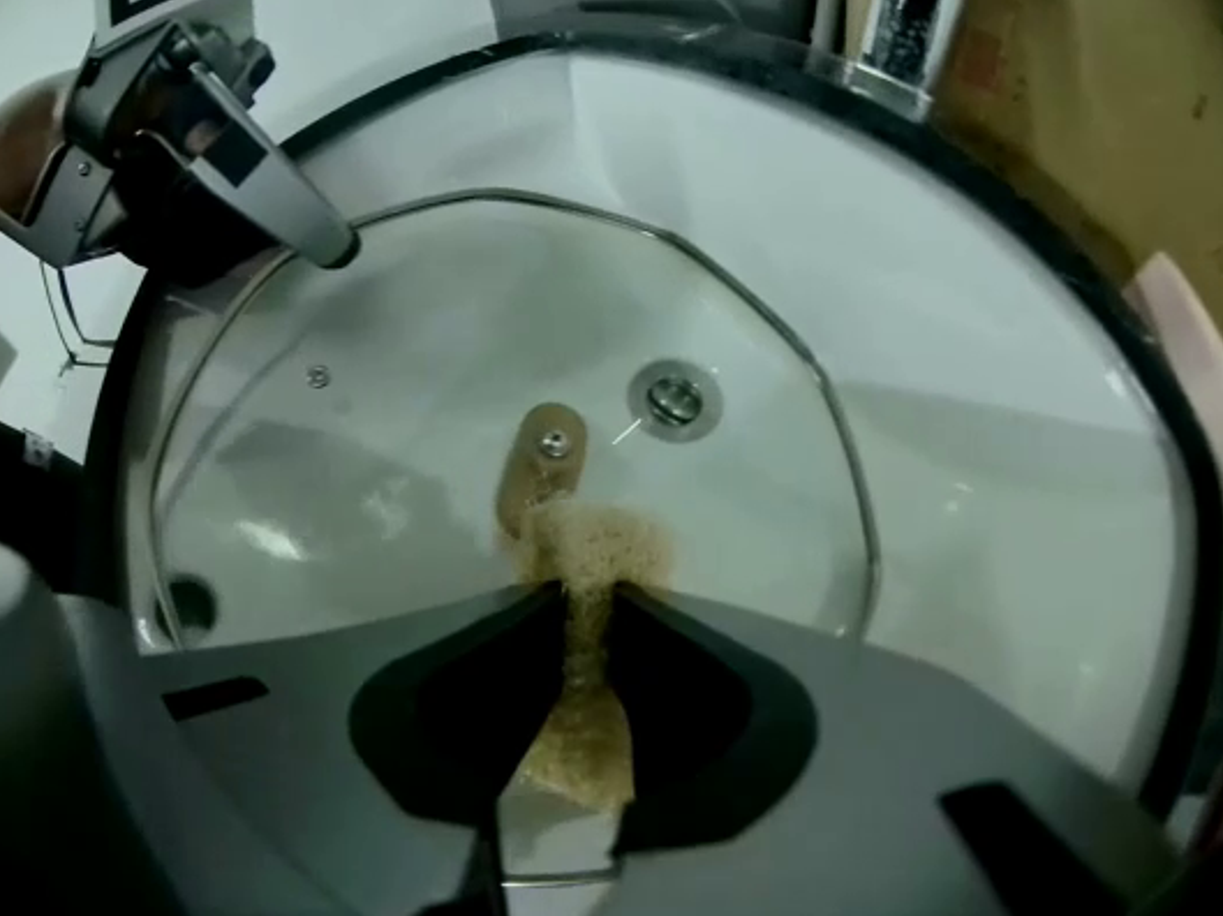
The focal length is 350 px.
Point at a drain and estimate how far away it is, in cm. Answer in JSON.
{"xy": [673, 399], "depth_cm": 21.6}
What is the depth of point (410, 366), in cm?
19.8
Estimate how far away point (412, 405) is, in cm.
19.0
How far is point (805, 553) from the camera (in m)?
0.158
